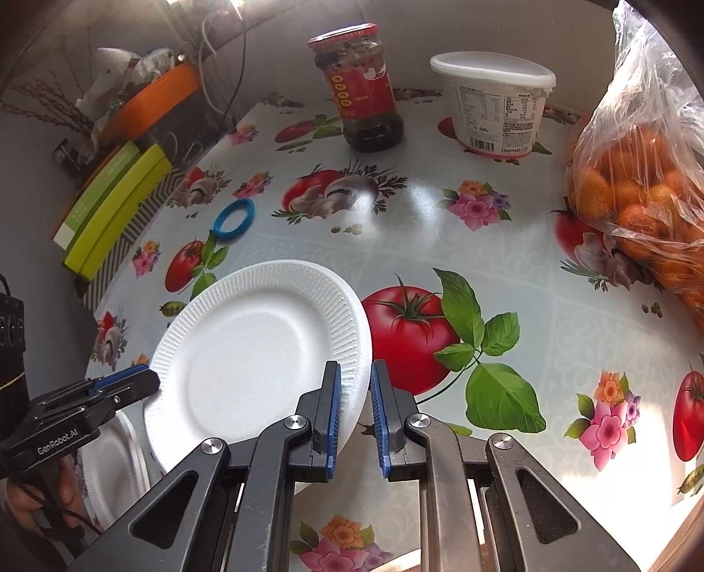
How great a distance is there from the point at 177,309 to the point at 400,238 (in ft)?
0.713

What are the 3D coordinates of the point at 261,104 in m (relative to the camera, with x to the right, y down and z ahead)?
(-0.165, -0.355, 0.381)

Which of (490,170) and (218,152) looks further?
(218,152)

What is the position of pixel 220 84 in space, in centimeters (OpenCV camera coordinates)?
(-26.7, -43.5, 37.1)

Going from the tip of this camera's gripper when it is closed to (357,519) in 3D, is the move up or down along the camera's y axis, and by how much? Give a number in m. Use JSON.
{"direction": "down", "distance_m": 0.081}

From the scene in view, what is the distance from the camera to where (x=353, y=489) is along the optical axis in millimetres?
118

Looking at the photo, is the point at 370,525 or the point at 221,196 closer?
the point at 370,525

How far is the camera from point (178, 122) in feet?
1.263

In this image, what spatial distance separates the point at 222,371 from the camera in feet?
0.528

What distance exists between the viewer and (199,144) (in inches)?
18.10

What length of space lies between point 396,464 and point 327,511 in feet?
0.296

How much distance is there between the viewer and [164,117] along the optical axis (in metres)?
0.346

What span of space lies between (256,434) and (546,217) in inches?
9.66

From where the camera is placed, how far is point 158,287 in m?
0.261

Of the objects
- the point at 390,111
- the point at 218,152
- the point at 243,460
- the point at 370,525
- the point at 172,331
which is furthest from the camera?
the point at 218,152

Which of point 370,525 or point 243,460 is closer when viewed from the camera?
point 243,460

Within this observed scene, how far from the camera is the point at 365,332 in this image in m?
0.134

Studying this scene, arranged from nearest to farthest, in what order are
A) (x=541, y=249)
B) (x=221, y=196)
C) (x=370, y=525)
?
(x=370, y=525)
(x=541, y=249)
(x=221, y=196)

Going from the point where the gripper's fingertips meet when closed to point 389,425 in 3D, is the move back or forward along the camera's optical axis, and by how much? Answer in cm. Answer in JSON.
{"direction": "back", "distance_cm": 5.3}

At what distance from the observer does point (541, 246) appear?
0.494ft

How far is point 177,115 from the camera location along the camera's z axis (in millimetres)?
374

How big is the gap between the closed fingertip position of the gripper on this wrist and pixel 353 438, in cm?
3.9

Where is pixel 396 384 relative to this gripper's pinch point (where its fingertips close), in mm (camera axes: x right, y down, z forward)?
(23, 10, 11)

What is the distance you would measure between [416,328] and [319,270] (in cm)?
6.6

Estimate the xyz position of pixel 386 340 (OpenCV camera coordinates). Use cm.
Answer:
(2.0, 2.4, 15.4)

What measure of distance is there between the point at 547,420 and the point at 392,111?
0.925 feet

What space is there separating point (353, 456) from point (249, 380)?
0.076m
